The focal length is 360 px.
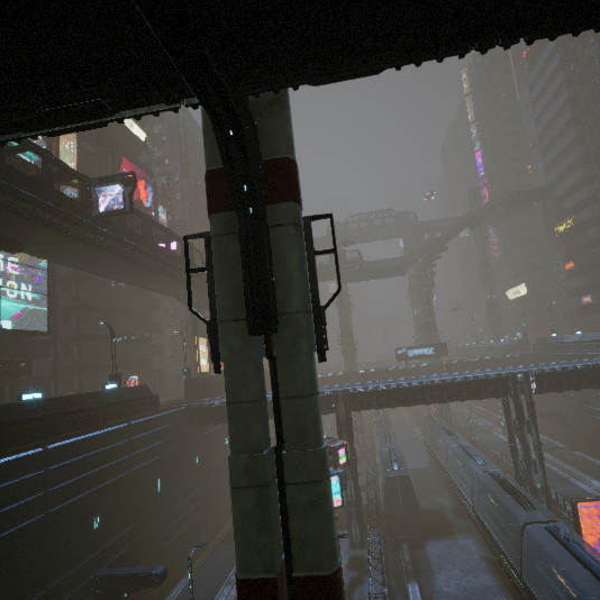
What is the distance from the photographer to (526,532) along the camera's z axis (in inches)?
681

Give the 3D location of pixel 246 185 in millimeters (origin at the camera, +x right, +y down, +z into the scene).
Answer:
(-1102, -2397, 7849)

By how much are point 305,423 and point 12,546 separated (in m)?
15.6

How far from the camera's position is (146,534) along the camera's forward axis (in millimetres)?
22694

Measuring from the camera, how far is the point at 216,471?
33452 millimetres

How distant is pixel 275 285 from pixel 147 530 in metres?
23.0

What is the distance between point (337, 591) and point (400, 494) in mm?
23616

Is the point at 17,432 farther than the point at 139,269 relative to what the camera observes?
No

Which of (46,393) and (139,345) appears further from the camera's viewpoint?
(139,345)

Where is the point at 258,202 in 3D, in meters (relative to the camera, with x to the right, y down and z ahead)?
(-0.86, -2.10, 8.03)

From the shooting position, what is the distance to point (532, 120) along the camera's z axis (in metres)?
64.8

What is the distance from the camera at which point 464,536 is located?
27.7 m

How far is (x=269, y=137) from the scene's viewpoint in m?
8.68

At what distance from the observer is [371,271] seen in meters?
63.8

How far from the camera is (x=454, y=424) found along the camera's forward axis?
194ft

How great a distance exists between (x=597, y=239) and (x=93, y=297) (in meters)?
63.5

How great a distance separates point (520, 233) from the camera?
7423 centimetres

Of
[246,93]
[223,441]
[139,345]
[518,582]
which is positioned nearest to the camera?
[246,93]

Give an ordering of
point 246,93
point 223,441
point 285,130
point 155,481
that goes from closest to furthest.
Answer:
point 246,93
point 285,130
point 155,481
point 223,441

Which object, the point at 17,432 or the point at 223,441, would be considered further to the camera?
the point at 223,441

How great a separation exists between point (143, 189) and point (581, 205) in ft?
198

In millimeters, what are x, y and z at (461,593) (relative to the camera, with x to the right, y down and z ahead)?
(10224, 18609, 21236)

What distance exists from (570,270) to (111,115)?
65.9 metres
